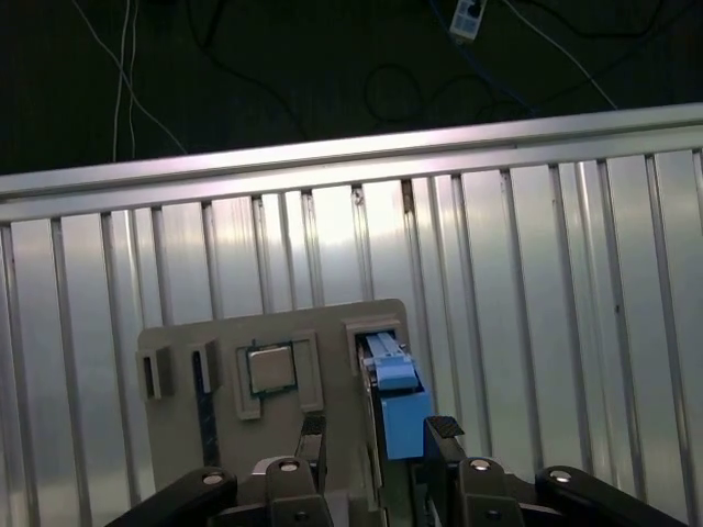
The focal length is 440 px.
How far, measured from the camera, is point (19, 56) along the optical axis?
3.835 feet

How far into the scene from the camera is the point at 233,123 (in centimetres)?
116.8

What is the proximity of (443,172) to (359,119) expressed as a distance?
88.9 centimetres

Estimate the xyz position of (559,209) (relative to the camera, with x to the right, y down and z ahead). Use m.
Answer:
(0.172, -0.049, 0.355)

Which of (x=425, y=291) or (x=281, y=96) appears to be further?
(x=281, y=96)

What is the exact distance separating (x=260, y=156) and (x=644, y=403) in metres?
0.366

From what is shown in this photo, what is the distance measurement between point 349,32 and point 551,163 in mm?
1010

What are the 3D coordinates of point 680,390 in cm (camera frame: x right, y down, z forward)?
(26.9, 9.9, 35.0)

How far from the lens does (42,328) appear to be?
1.117 ft

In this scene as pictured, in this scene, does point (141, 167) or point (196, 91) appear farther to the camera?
point (196, 91)

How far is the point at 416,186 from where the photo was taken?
34.8cm

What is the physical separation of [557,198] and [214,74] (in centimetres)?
108.1

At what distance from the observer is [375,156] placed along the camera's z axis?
1.153ft

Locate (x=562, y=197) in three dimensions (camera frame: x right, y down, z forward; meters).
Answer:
(0.174, -0.058, 0.352)

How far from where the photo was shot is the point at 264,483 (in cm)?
10.8

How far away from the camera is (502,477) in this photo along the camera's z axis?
110 mm

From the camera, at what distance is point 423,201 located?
349 mm

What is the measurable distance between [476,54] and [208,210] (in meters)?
1.101

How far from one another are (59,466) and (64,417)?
38 millimetres

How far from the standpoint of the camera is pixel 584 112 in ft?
3.948
